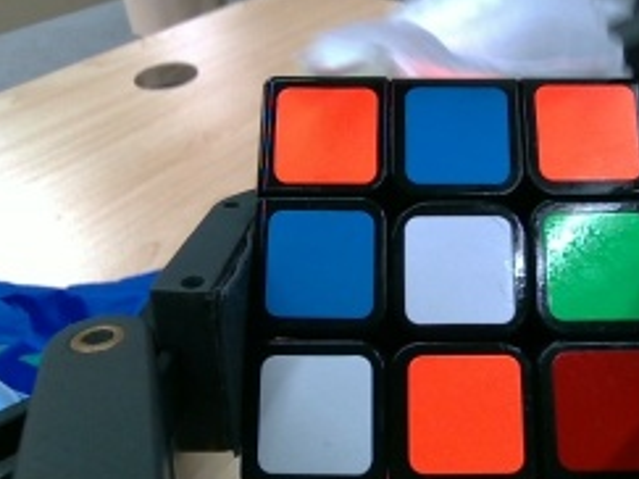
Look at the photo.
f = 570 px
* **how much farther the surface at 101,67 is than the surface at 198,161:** 12 centimeters
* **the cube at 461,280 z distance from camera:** 8 centimeters
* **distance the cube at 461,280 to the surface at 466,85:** 3 centimeters
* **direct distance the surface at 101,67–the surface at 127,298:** 33 centimeters
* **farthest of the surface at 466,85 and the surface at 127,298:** The surface at 127,298
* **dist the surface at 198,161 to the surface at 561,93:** 30 centimeters
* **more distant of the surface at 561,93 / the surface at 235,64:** The surface at 235,64
